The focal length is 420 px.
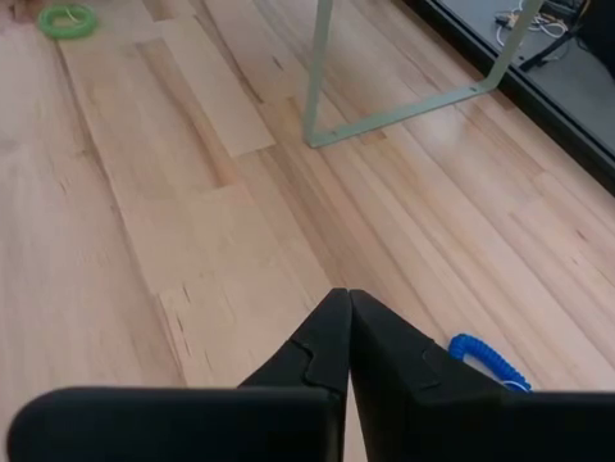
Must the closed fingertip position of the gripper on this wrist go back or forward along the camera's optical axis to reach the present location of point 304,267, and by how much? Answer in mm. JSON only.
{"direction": "forward", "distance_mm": 185}

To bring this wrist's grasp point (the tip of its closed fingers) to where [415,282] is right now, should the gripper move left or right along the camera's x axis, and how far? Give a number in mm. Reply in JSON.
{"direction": "right", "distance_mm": 65}

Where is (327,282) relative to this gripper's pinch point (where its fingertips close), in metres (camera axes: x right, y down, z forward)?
(0.001, 0.017, 0.181)

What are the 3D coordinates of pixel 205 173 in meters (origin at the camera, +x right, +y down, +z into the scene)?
(-0.080, -0.045, 0.331)

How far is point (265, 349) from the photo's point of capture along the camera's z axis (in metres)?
0.259

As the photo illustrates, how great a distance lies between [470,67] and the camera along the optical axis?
0.453 metres

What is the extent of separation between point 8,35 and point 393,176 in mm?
387

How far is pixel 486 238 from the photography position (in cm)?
32.6

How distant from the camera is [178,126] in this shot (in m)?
0.357

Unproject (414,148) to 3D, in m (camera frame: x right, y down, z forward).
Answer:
(0.097, -0.075, 0.373)

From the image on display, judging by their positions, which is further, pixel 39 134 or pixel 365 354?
pixel 39 134

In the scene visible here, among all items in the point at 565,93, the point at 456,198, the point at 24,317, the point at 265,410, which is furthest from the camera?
the point at 565,93

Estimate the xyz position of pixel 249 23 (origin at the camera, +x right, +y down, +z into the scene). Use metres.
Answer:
(-0.063, -0.225, 0.452)

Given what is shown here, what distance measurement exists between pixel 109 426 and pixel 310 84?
305 millimetres

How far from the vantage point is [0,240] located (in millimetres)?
281

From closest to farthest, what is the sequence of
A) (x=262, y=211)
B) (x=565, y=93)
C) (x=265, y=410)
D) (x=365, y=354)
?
(x=265, y=410)
(x=365, y=354)
(x=262, y=211)
(x=565, y=93)

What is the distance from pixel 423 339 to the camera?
0.244 ft

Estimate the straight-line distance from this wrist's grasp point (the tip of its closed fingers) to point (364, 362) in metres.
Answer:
0.027

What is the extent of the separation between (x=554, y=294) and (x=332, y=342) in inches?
11.56

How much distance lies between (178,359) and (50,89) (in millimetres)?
275

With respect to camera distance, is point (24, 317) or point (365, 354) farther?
point (24, 317)

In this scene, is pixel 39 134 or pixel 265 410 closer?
pixel 265 410

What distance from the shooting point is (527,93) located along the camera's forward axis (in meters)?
0.408

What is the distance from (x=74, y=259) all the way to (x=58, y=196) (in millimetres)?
57

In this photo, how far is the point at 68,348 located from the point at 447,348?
0.775ft

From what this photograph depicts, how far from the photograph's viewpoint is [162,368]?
0.246m

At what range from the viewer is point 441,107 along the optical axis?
40.9cm
